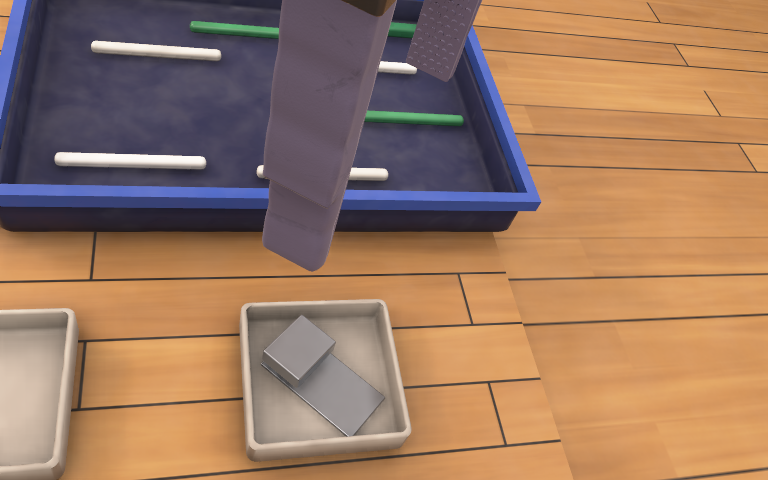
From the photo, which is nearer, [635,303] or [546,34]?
[635,303]

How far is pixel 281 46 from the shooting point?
18.0 cm

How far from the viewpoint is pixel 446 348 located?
636 millimetres

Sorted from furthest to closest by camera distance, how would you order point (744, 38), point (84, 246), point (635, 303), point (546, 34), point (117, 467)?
point (744, 38) > point (546, 34) > point (635, 303) > point (84, 246) > point (117, 467)

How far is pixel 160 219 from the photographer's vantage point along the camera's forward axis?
62.3 cm

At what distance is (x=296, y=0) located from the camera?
0.167 metres

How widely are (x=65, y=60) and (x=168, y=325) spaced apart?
348mm

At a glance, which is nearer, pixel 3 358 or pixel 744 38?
pixel 3 358

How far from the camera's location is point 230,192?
61.3 cm

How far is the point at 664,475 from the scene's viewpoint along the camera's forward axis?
67.4 centimetres

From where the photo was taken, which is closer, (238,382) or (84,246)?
(238,382)

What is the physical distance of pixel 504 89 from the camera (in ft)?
3.267

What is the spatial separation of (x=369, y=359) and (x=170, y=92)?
0.374 metres

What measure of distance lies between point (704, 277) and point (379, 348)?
0.475m

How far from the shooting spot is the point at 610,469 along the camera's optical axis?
665 mm

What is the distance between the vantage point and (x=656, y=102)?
1.063 meters

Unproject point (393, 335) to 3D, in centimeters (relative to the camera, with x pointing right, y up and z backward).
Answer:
(0.9, -8.9, -63.1)

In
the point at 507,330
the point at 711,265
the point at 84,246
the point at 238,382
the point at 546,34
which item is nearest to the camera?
the point at 238,382

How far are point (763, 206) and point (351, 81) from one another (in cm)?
96.1

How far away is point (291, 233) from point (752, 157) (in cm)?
99.6

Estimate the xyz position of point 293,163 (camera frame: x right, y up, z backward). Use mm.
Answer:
(-28, 23, -209)

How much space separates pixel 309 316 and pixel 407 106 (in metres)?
0.324

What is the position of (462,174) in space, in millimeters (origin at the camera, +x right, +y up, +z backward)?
(89, 74, -770)
